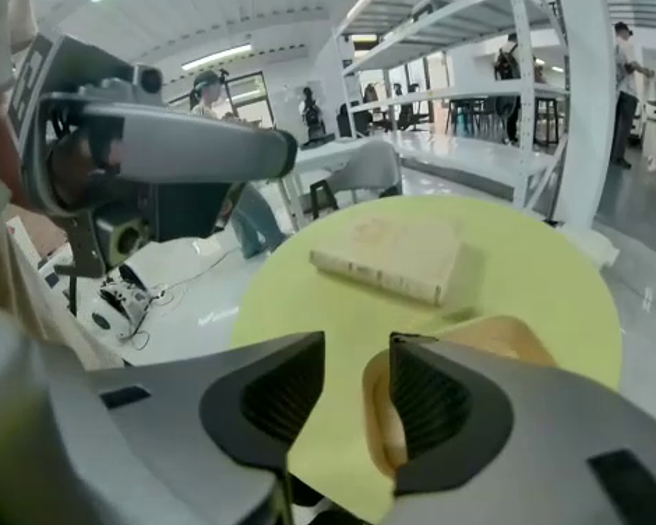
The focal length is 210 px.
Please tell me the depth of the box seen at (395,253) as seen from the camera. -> From the lens, the box seen at (395,253) is about 290 millimetres away.
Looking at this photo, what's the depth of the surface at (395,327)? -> The surface at (395,327) appears at a camera distance of 252 millimetres.
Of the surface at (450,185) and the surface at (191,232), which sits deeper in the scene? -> In terms of distance to the camera, between the surface at (450,185) and the surface at (191,232) the larger belongs to the surface at (450,185).
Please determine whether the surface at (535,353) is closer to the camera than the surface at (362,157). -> Yes
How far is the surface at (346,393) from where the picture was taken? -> From the viewpoint of this photo, the surface at (346,393) is 210 millimetres away.
